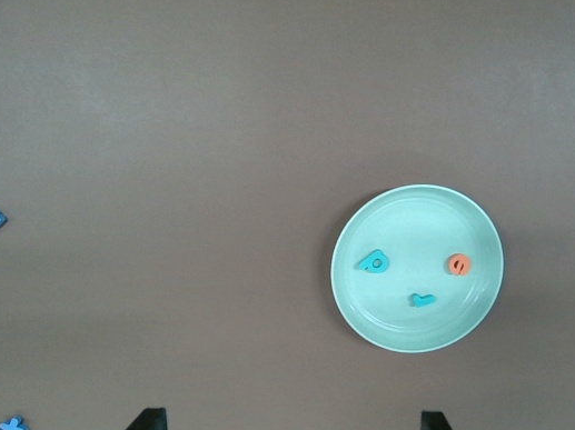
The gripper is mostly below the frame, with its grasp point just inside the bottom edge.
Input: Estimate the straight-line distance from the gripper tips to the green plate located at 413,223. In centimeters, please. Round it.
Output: 37
